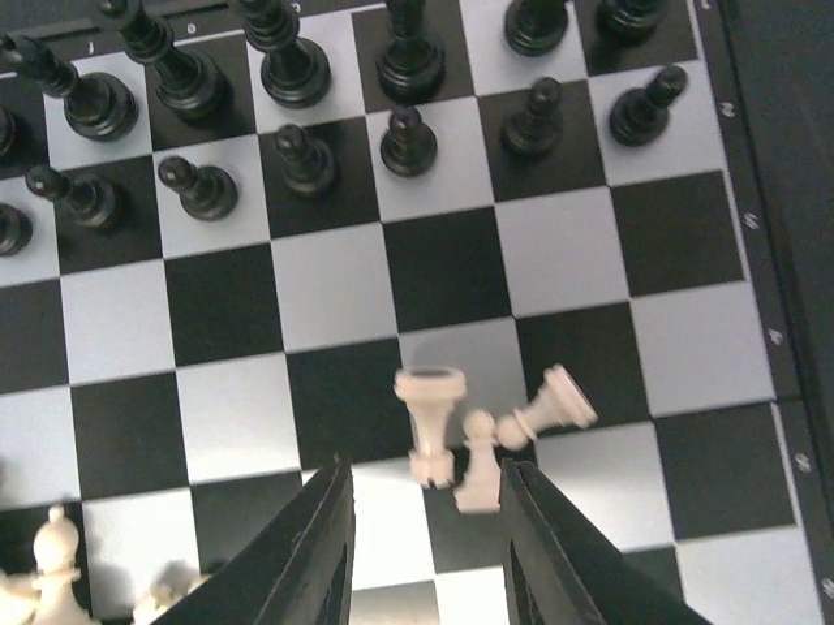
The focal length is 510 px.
### The rook at (99,107) left of the gripper?
Yes.

### Under 50 millimetres from my fingertips to the small cream pawn at (476,495)?
Yes.

### Before grasping the black-and-white checkered chessboard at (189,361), does the gripper need to go left?
Yes.

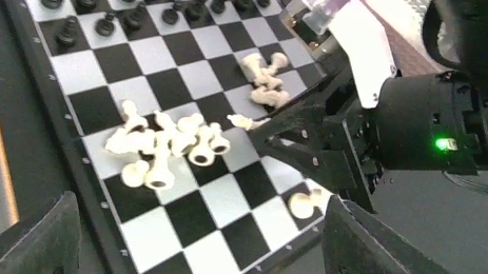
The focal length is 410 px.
### The black-and-white checkered chessboard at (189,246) left of the gripper?
Yes.

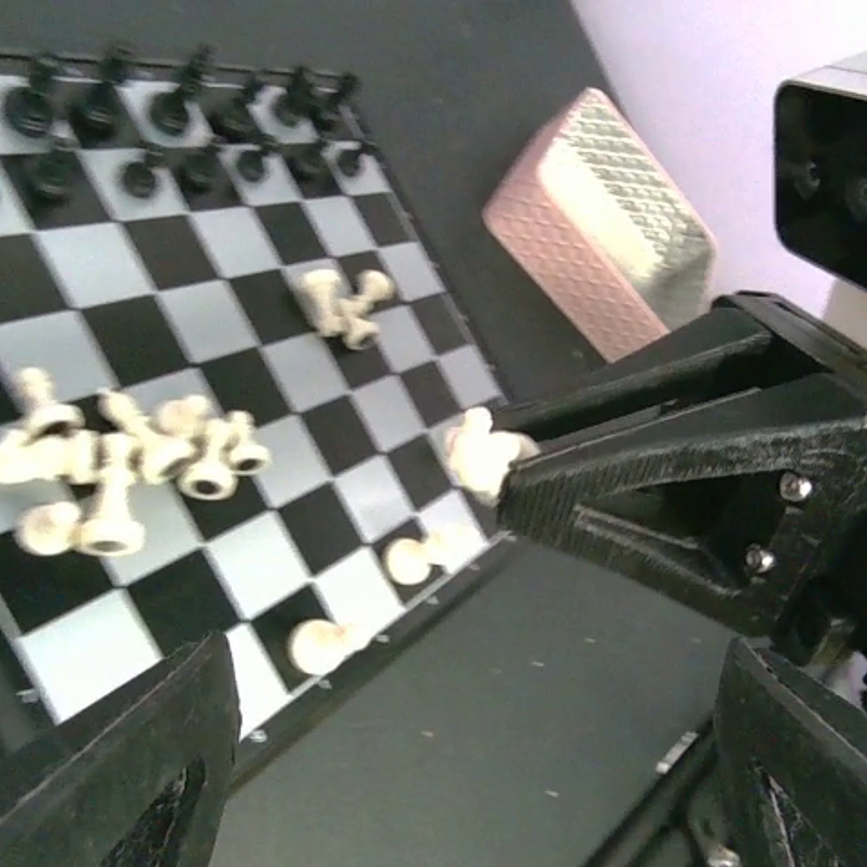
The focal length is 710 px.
### The small cream pawn at (47,525) left of the gripper?
Yes.

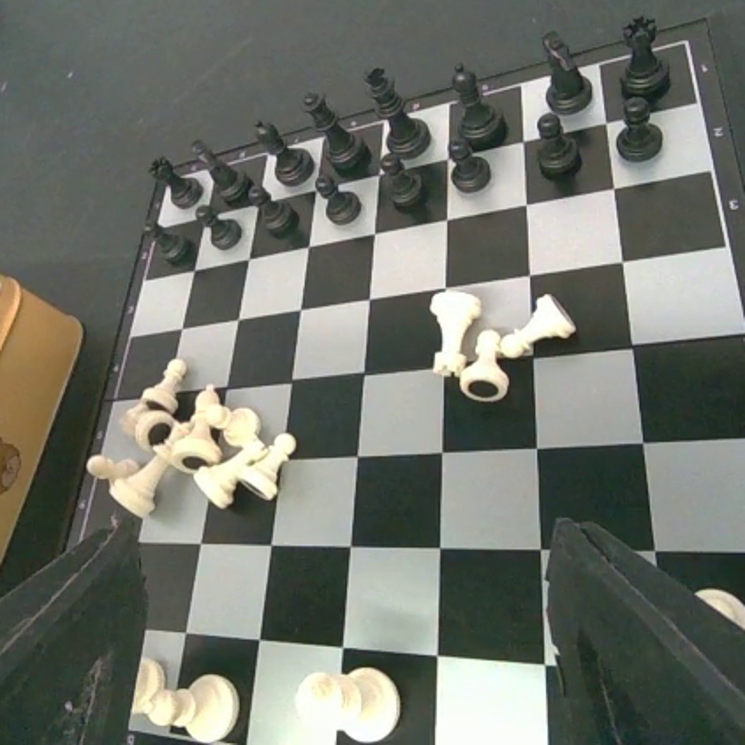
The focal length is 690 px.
### The board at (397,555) left of the gripper?
No.

